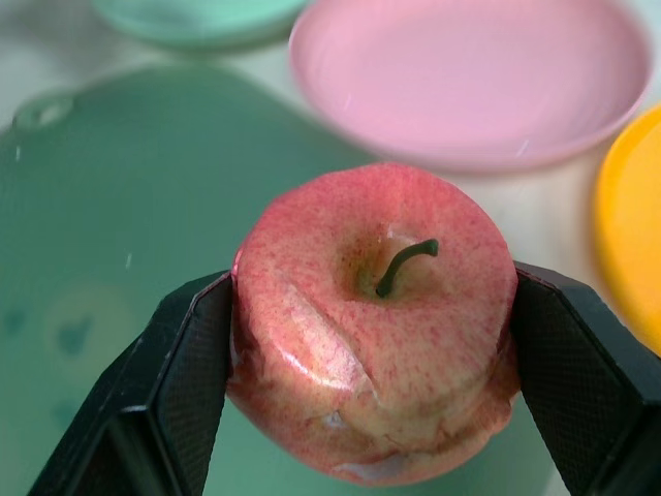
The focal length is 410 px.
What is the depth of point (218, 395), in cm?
8.0
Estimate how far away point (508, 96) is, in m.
0.24
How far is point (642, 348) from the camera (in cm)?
6.2
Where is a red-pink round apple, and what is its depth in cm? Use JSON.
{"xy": [384, 390], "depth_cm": 7.0}
